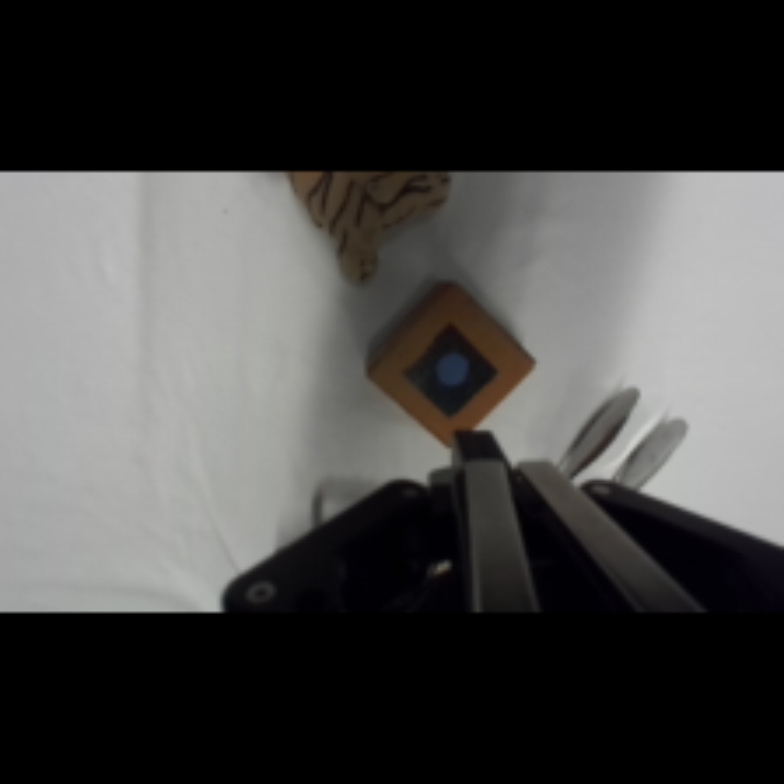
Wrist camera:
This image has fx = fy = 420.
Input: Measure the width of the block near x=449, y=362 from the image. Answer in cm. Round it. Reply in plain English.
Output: Width-wise, the block near x=449, y=362 comes in at 9 centimeters.
